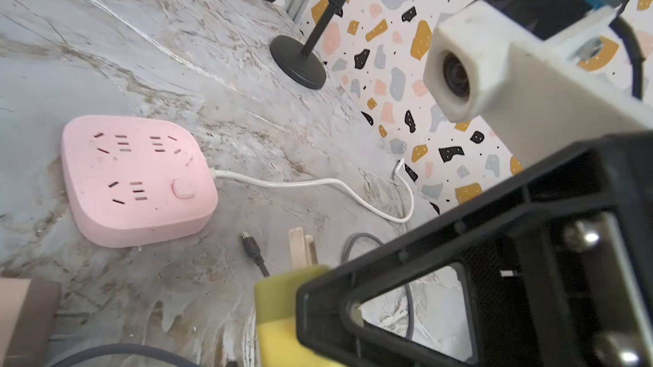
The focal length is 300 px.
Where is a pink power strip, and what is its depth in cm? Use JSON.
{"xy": [143, 196], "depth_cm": 21.4}
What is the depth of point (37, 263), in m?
0.184
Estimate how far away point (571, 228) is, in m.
0.061
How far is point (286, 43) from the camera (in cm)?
53.3
